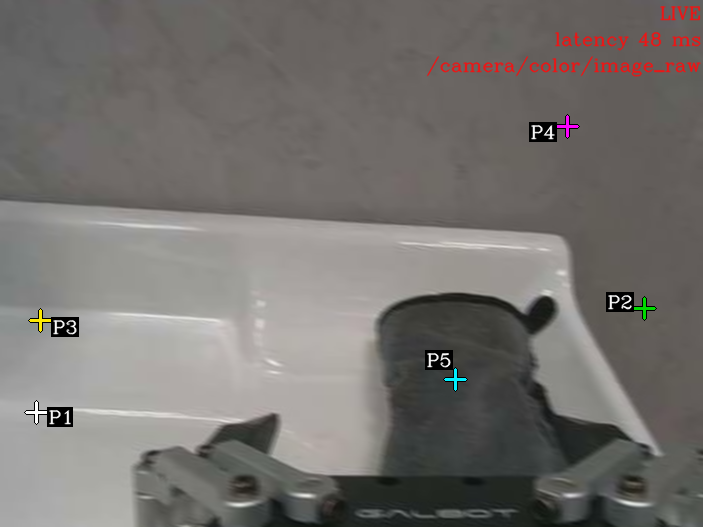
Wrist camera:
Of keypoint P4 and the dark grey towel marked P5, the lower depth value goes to the dark grey towel marked P5.
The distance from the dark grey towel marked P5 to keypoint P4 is twenty centimetres.
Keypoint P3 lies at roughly thirty-nine centimetres from the camera.
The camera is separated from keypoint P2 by forty-six centimetres.
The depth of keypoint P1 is thirty-three centimetres.
